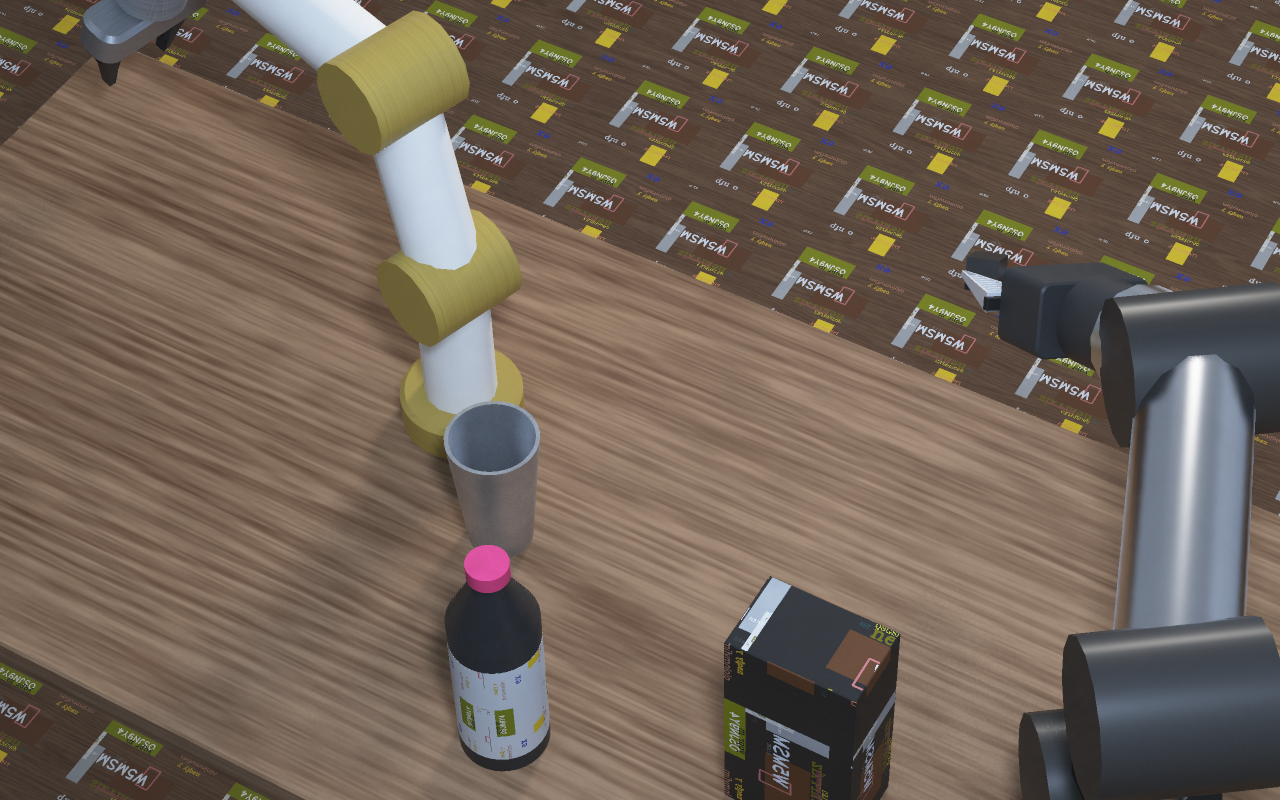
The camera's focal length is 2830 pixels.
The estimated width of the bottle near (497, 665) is 0.06 m.
